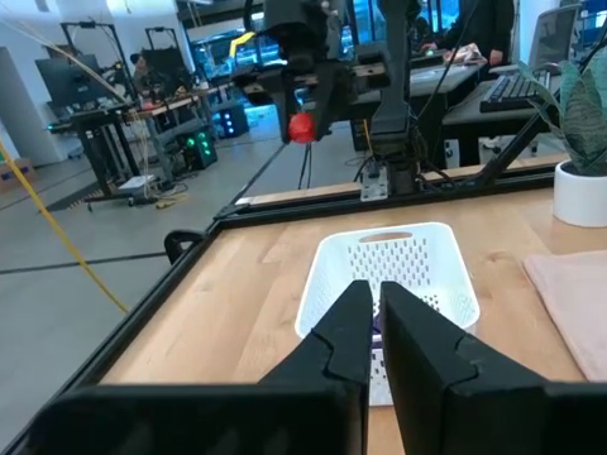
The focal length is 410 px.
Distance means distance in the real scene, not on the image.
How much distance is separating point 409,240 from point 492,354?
0.424 metres

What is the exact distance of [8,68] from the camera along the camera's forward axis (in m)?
4.726

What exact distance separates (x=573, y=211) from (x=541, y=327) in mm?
247

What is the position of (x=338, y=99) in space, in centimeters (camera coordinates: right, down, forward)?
(3.9, -14.0, 44.6)

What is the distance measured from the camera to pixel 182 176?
4911 millimetres

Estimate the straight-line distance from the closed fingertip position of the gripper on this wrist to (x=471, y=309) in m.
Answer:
0.241

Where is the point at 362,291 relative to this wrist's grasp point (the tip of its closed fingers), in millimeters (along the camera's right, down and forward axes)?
(-6, -5, -9)

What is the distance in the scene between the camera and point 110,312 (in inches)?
93.93

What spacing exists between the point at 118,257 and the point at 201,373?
293.3cm

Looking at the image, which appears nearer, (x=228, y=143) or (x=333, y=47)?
(x=333, y=47)

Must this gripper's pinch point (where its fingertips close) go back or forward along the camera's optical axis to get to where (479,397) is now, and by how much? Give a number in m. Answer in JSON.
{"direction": "back", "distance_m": 0.059}

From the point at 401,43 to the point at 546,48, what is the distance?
3.056 metres

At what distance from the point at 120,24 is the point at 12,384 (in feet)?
13.237

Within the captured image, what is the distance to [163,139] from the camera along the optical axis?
15.460 ft

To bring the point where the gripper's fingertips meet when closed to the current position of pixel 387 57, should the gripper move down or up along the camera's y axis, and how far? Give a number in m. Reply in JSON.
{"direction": "up", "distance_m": 0.195}

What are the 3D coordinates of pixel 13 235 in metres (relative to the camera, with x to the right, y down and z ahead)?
(-2.767, 0.081, 4.155)

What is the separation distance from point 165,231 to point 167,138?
176.8 cm

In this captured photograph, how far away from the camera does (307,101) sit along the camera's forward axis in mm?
475

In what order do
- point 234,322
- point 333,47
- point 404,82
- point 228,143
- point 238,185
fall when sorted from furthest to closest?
1. point 228,143
2. point 238,185
3. point 404,82
4. point 234,322
5. point 333,47

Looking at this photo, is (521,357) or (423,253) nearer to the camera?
(521,357)

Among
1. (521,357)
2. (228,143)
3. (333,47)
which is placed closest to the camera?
(521,357)

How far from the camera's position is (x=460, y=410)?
5.4 cm

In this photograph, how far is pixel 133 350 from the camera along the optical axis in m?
0.519

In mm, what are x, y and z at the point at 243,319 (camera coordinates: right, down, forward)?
(-75, 117, 529)

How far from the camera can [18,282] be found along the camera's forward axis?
10.019 feet

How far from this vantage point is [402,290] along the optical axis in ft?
0.322

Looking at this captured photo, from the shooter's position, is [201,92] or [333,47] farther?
[201,92]
